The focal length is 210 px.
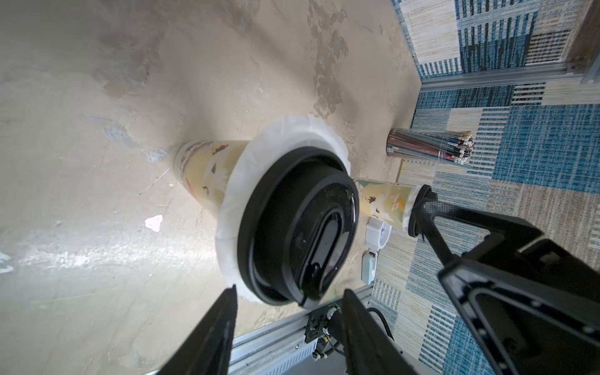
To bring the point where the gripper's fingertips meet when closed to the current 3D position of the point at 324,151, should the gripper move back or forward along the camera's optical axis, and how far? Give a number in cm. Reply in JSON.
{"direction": "forward", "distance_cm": 2.6}

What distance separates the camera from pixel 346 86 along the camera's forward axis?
0.425 m

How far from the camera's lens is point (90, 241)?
0.195 m

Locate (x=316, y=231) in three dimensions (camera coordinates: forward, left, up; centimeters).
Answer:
(10.7, -1.3, -2.3)

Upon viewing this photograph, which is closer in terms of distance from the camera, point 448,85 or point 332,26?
point 332,26

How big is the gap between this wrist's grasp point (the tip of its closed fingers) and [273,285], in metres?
0.015

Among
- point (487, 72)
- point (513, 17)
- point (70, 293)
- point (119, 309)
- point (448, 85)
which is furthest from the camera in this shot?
point (448, 85)

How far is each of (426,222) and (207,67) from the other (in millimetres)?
260

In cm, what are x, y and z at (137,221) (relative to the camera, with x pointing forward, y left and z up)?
(21.7, 15.8, -3.8)

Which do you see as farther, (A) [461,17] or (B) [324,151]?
(A) [461,17]

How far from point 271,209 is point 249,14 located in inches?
10.37

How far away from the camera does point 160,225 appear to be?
233 mm

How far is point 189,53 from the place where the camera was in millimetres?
223

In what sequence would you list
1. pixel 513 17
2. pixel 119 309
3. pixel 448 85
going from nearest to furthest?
pixel 119 309 → pixel 513 17 → pixel 448 85

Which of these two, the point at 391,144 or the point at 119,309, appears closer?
the point at 119,309

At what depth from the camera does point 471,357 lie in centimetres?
60.6

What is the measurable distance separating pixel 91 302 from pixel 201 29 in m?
0.281

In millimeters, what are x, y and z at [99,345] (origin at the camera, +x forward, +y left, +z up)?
(214, 195, -157)

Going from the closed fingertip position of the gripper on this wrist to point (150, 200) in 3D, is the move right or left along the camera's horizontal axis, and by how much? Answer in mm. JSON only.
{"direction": "left", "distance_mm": 148}

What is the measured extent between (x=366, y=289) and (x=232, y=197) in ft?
2.582

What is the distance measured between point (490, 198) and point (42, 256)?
943 millimetres

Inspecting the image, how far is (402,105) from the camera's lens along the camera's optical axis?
64.0cm

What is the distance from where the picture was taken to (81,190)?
18.4 centimetres

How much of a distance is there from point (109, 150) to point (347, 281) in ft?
1.994

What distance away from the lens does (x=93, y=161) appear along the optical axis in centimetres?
18.7

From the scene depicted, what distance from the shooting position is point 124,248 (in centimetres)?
21.4

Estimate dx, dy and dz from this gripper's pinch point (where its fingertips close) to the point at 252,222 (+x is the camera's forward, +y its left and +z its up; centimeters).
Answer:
(0.4, 1.8, 3.3)
